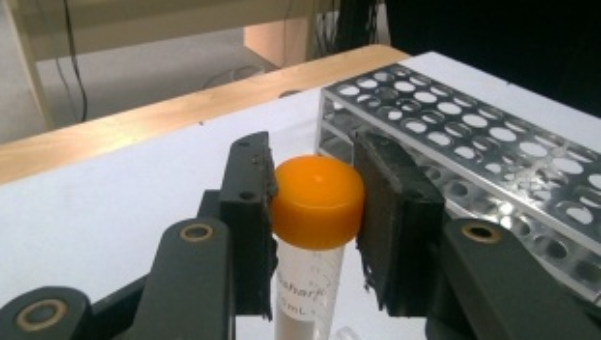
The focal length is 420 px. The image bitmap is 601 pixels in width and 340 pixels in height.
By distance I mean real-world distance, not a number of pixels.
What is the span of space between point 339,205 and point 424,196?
0.020 metres

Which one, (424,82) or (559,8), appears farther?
(559,8)

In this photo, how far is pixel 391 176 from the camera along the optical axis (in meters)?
0.090

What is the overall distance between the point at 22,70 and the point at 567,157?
8.164 feet

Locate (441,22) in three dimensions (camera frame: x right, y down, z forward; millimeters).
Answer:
(448, -472, 1364)

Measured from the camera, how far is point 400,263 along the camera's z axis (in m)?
0.084

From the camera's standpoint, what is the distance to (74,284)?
0.270m

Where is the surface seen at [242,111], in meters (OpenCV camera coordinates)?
(-0.066, -0.066, 0.469)

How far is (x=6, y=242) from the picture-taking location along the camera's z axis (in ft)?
0.957

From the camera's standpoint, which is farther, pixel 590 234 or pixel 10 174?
pixel 10 174

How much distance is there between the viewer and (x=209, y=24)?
5.306ft

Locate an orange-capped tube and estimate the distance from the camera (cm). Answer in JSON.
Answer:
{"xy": [315, 205], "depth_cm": 9.4}

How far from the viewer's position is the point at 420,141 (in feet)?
1.015

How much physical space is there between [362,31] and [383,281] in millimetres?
1596

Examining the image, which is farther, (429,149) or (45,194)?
(45,194)

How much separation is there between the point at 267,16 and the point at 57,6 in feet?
2.620

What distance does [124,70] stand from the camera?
206.5cm

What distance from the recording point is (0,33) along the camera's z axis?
2.478 m
